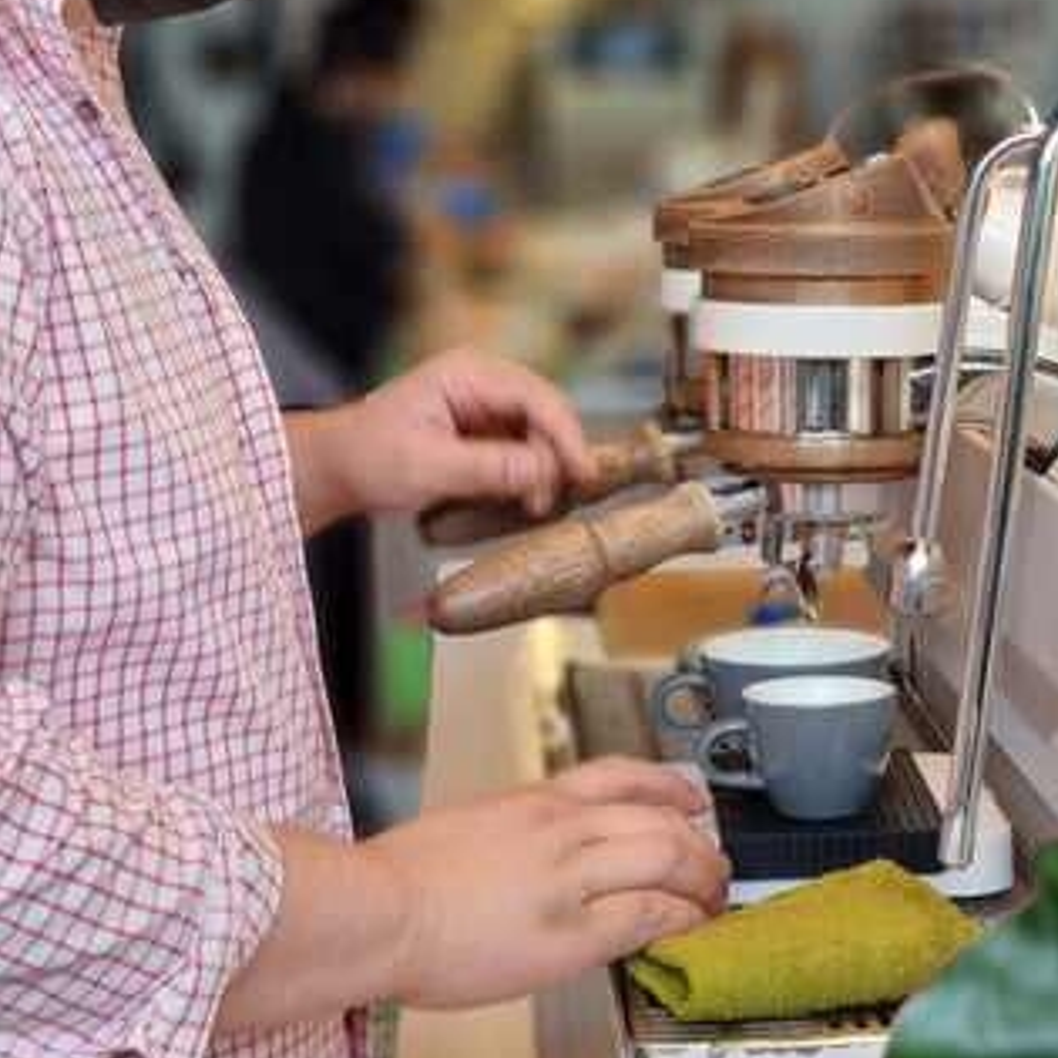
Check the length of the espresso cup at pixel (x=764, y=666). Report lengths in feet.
0.4 feet
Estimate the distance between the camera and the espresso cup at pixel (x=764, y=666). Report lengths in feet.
5.6 feet
